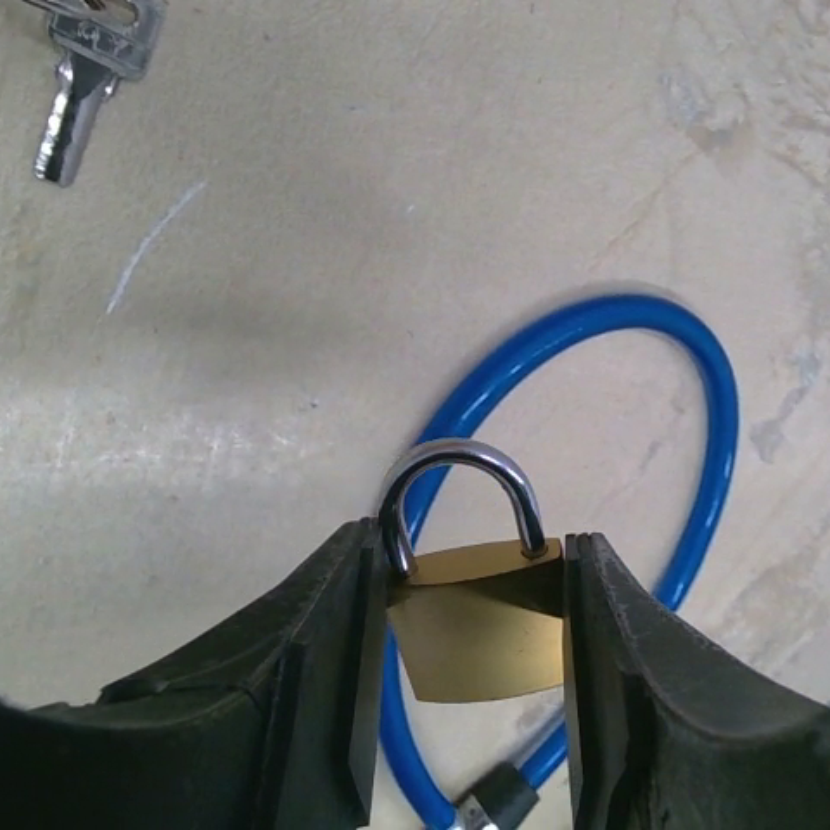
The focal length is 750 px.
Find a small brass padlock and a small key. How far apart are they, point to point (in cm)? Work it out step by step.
Small brass padlock: at (474, 604), depth: about 14.4 cm
Small key: at (102, 51), depth: about 14.3 cm
Gap across the image: about 12.9 cm
Depth gap = 14.4 - 14.3 = 0.1 cm
Straight-line distance = sqrt(gap across the image^2 + depth gap^2) = sqrt(12.9^2 + 0.1^2) = 12.9 cm
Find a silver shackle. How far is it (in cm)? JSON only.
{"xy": [450, 450], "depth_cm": 14.8}
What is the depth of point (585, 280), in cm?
24.5
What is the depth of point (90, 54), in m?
0.141
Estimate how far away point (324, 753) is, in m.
0.086
